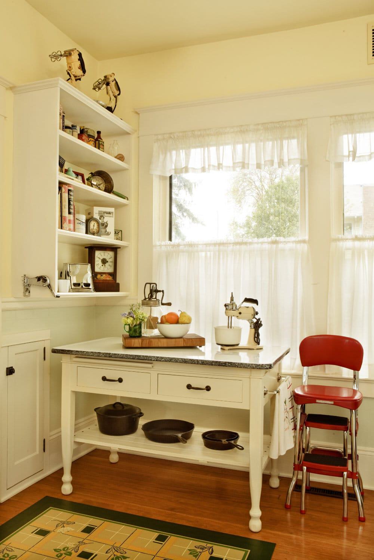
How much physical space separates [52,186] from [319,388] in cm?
202

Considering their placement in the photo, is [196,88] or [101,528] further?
[196,88]

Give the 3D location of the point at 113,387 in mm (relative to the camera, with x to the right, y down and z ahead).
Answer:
(-441, 642, 2703)

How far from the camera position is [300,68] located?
10.4 ft

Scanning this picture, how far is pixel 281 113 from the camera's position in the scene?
3.19 m

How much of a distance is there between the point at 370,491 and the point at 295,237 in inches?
67.8

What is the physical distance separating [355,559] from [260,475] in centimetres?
56

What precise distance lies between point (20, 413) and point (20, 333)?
0.51 m

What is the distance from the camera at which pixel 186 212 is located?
3547 millimetres

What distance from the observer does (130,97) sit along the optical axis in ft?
11.9

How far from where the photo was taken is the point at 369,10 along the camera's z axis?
2.99m

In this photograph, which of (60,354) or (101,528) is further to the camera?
(60,354)

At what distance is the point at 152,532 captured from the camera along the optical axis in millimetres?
2330

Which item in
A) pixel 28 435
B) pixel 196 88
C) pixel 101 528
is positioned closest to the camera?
pixel 101 528

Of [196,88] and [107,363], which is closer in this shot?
[107,363]

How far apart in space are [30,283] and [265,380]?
1.50 metres

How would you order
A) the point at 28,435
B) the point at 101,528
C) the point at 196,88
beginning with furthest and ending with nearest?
the point at 196,88
the point at 28,435
the point at 101,528

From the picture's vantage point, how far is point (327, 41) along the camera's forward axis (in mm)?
3123

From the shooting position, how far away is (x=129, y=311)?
2.97 m

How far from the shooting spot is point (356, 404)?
2.49 metres

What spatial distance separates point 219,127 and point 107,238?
117 cm

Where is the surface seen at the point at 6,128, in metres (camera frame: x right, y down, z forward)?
(-1.11, -0.93, 2.78)

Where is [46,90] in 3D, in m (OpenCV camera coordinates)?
(-0.84, -1.14, 2.71)
